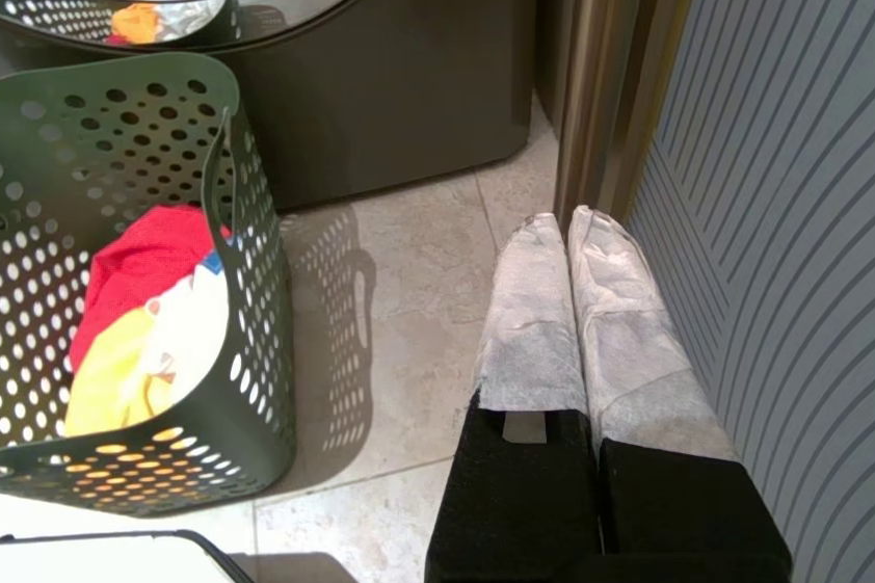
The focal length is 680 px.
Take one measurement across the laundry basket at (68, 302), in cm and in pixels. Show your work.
Physical size ≈ 39.6 cm
Endpoints: (68, 68), (68, 503)
Size in the image = 503 - 68 = 435 px
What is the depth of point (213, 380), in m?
0.488
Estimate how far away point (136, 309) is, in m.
0.723
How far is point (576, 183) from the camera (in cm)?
34.7
